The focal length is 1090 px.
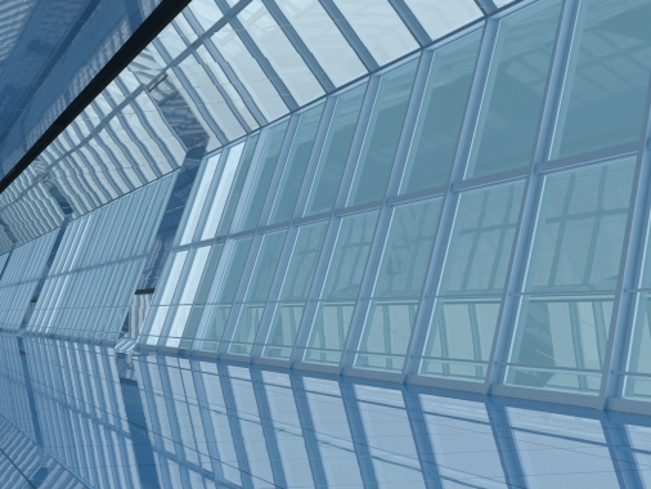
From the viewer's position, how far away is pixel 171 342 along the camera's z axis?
23328mm

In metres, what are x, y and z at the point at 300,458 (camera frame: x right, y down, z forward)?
(-0.13, 1.07, 6.40)

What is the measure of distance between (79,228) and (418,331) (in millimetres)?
29769

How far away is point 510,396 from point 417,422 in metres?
3.01

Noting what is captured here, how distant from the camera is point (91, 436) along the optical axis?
7466 mm

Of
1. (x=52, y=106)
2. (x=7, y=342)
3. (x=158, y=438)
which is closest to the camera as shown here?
(x=158, y=438)

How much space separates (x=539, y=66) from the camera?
4176cm

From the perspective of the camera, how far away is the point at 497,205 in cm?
3832

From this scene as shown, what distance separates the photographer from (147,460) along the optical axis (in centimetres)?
632

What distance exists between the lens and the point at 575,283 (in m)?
39.9

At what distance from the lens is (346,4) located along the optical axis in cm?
1191

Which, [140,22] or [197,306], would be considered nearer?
[140,22]

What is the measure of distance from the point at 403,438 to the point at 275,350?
2811 centimetres

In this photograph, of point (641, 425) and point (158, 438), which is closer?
point (158, 438)

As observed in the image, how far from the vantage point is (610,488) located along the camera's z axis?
17.6 ft

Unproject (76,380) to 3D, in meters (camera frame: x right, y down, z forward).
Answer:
(-2.88, 1.46, 13.81)

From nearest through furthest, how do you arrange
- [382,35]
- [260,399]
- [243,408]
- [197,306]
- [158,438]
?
[158,438] → [243,408] → [260,399] → [382,35] → [197,306]

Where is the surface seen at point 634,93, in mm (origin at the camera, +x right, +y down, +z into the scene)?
(12399, -5811, 43784)

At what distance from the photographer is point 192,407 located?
9868mm

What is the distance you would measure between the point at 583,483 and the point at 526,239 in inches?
261

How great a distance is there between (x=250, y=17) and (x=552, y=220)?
2937cm

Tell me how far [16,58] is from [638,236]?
8.09 metres

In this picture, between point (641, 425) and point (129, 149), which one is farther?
point (129, 149)
